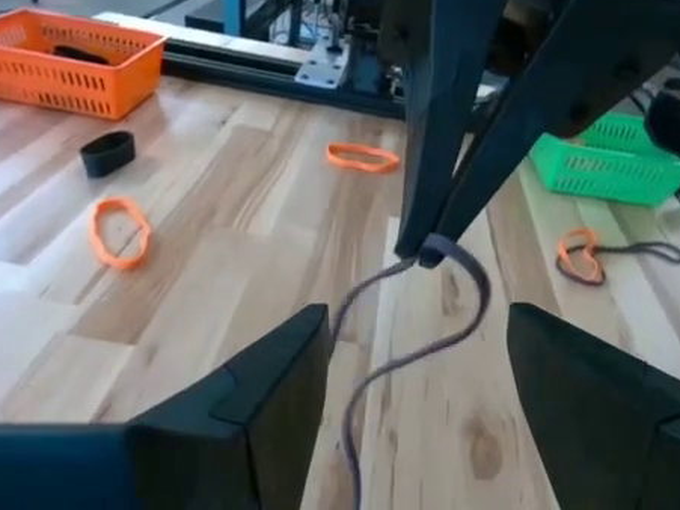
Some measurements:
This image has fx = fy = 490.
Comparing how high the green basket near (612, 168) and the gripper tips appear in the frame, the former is higher.
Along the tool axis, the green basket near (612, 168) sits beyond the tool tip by 37.3cm.
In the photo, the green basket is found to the right of the gripper.
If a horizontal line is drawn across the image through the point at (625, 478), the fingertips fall above it.
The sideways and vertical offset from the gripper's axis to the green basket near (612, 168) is 21.4cm to the right and 3.8cm down.
